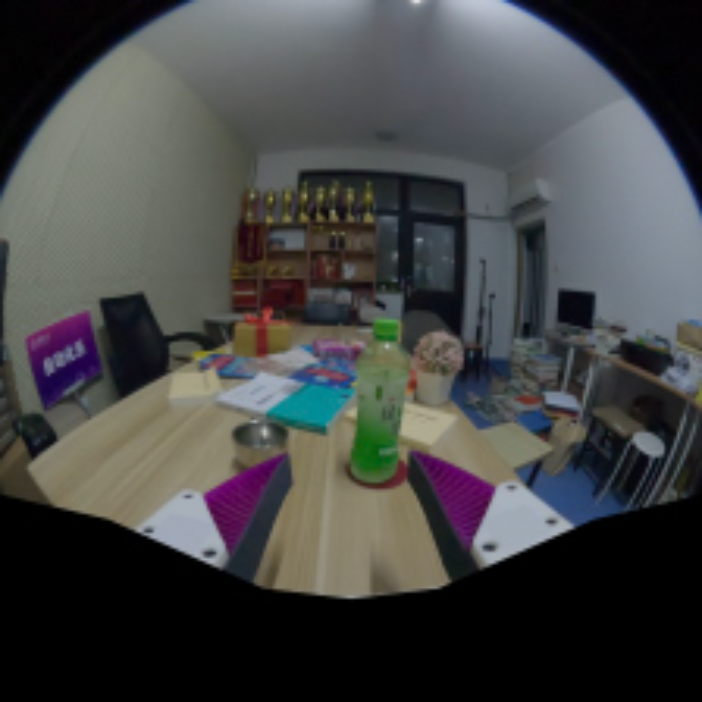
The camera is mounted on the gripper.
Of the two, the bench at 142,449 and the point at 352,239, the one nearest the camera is the bench at 142,449.
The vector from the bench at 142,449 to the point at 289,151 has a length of 3.911m.
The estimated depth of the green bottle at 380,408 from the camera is 0.298m.
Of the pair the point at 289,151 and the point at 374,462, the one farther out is the point at 289,151.
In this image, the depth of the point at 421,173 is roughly 3.006m.
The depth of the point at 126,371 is 1.085m.
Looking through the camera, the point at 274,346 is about 0.983m away.
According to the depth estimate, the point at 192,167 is 1.752m from the camera.
